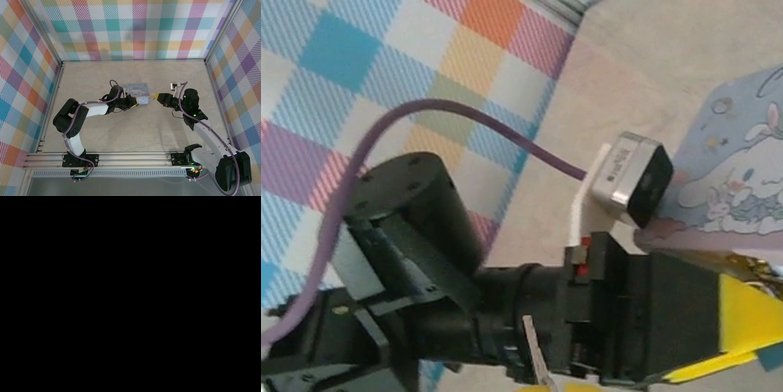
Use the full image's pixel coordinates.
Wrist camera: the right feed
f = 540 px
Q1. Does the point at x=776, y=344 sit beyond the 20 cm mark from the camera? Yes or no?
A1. yes

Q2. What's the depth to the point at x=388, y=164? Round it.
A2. It's roughly 29 cm from the lens.

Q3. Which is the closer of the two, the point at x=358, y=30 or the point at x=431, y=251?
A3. The point at x=431, y=251 is nearer the lens.

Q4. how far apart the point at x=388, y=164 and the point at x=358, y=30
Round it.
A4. That's roughly 57 cm.

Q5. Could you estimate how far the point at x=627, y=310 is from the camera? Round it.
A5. Close to 26 cm.

